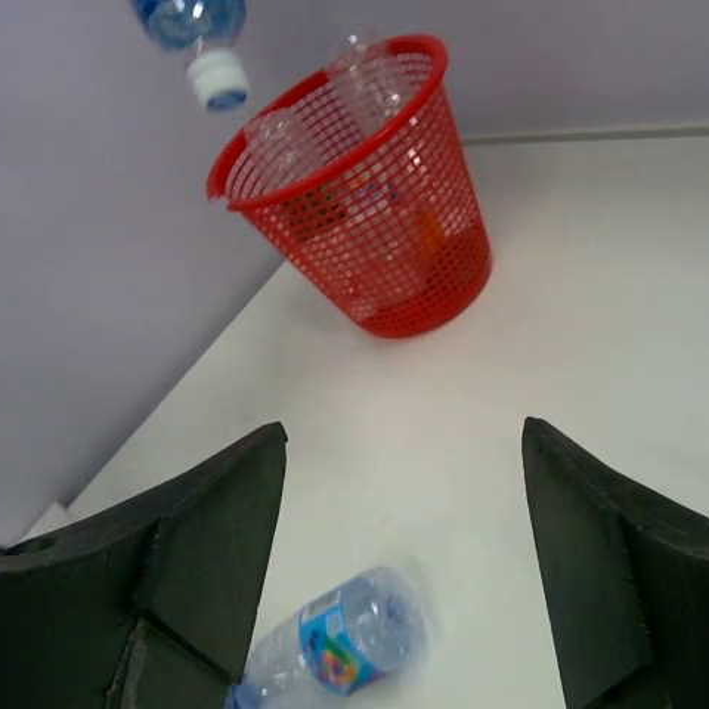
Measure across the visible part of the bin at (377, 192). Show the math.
Actual span ≈ 29.0 cm
Opposite edges: (293, 88), (486, 281)
Span in pixels = √((486 - 293)² + (281 - 88)²) = 273 px
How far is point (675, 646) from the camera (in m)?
0.061
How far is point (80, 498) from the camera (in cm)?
70.6
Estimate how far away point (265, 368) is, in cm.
70.4
